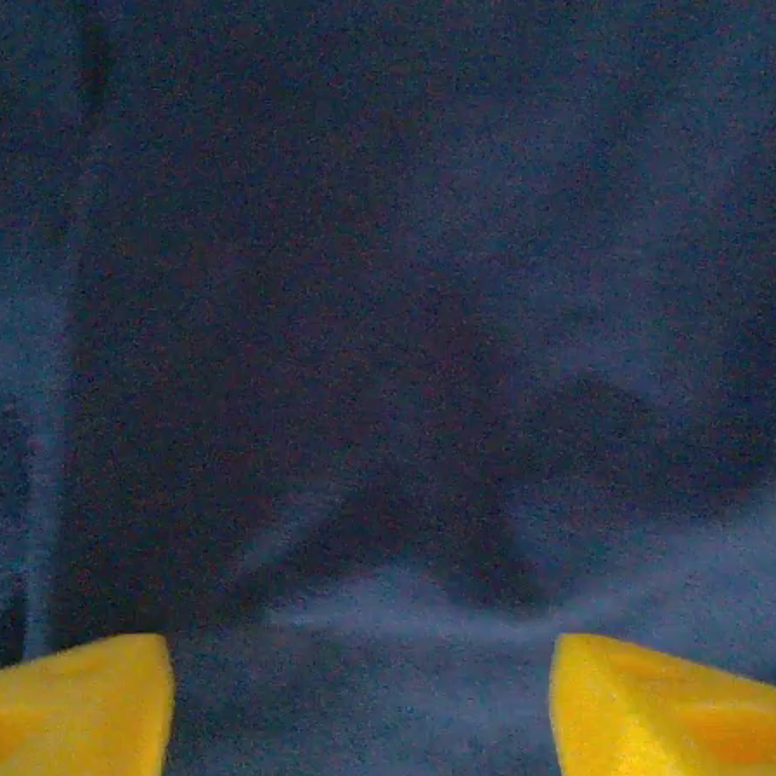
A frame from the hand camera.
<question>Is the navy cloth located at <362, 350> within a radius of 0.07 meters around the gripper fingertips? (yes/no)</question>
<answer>Yes</answer>
